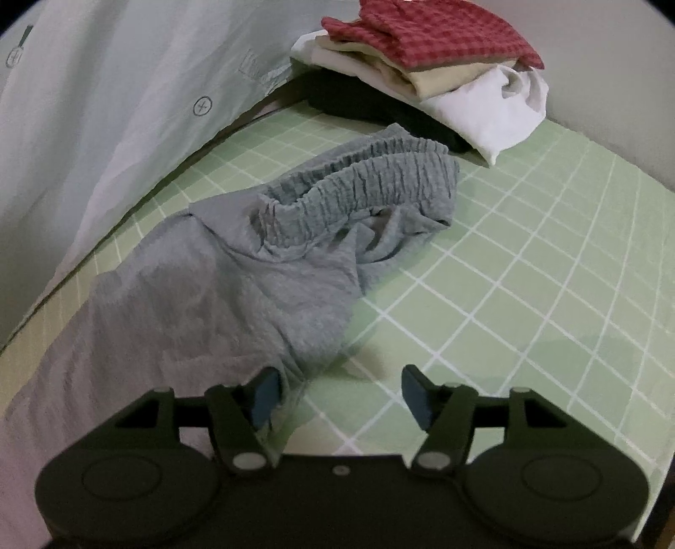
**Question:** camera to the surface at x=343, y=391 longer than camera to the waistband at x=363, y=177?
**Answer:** No.

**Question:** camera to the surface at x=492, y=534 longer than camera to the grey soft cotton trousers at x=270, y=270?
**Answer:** No.

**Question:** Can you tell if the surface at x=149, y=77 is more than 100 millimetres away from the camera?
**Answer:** Yes.

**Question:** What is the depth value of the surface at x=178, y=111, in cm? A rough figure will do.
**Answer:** Approximately 28 centimetres.

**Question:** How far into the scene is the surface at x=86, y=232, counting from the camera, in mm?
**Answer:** Approximately 286 millimetres.

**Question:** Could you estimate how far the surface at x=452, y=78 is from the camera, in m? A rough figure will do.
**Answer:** Approximately 0.25 metres.

